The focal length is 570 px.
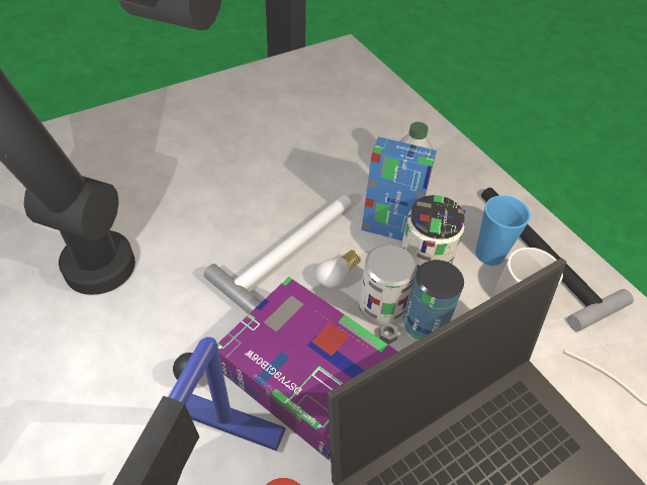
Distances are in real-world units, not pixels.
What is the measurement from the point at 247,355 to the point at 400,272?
23.7 centimetres

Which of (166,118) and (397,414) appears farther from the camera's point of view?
(166,118)

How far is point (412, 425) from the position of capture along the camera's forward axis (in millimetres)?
724

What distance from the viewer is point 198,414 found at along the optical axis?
2.472 ft

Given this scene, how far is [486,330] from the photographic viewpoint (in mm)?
674

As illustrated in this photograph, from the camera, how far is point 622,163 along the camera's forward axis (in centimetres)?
231.4

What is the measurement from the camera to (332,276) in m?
0.875

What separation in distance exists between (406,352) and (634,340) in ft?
1.546

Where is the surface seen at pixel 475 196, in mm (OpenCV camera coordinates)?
(280, -85, 1052)

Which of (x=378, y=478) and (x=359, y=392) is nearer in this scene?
(x=359, y=392)

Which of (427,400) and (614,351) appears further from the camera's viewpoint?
(614,351)

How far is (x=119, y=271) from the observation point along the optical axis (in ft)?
2.864

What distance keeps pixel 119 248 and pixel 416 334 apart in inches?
18.76

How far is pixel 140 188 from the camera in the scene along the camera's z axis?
3.387ft

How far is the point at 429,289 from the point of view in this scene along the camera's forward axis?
76.3 centimetres

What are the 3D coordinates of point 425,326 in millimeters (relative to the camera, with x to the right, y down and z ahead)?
(145, 120, 816)

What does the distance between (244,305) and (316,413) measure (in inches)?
8.63
